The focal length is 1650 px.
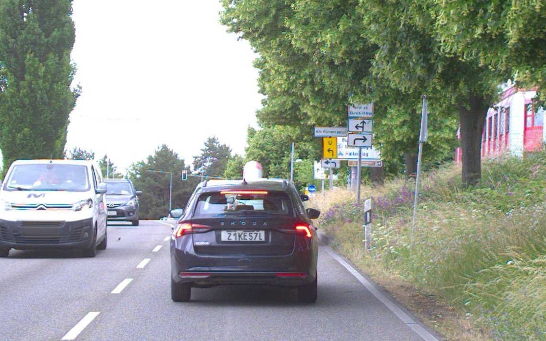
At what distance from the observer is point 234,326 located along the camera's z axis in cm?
1681

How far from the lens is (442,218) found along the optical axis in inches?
1165

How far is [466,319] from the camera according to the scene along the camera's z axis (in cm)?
1782

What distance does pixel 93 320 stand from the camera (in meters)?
17.2

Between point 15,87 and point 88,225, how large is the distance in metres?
33.4

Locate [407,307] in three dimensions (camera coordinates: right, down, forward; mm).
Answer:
(1588, 1609, 19510)

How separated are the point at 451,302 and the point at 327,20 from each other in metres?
13.5

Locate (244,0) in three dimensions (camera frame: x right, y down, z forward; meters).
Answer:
(-0.61, -3.63, 35.54)

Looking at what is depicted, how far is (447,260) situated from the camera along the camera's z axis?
24037mm

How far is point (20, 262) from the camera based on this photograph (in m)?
28.7

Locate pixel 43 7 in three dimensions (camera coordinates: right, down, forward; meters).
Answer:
(-8.75, -6.15, 62.96)

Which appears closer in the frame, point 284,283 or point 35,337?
point 35,337

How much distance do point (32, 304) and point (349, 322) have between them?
13.9 feet

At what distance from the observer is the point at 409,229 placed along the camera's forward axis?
100ft

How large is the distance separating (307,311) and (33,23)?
150 ft

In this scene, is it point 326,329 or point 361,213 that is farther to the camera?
point 361,213

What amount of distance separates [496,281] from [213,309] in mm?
3249

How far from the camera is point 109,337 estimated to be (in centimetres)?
1557

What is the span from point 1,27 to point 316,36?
94.1 ft

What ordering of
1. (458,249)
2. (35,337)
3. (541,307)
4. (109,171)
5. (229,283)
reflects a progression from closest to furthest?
(541,307), (35,337), (229,283), (458,249), (109,171)

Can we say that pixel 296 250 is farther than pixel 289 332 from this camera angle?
Yes

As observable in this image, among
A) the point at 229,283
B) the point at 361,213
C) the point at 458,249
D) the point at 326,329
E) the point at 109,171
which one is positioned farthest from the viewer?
the point at 361,213

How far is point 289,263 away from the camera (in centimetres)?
1845
